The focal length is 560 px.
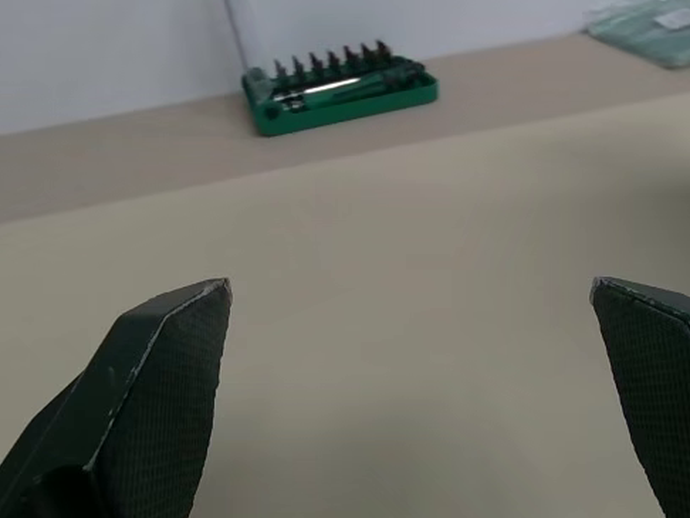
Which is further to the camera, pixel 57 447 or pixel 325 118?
pixel 325 118

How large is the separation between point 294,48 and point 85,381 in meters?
0.487

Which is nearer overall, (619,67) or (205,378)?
(205,378)

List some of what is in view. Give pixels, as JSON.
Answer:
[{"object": "clear packet", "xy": [687, 19]}]

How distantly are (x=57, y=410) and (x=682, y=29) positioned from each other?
1.801ft

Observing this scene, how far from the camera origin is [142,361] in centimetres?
6.8

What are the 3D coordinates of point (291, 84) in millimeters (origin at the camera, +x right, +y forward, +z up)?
(-43, 450, 141)

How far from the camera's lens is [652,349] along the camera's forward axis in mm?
80

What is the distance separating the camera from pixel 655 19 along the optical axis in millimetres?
488

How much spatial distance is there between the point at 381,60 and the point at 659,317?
436mm

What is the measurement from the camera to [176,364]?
7.7cm

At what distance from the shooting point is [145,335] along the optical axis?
0.238 feet

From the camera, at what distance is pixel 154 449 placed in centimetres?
6.9

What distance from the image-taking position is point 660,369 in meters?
0.078

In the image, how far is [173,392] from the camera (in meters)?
0.075

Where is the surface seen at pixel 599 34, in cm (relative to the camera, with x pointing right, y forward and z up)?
(24.1, 51.5, 21.3)

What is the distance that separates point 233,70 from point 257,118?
11.7 cm
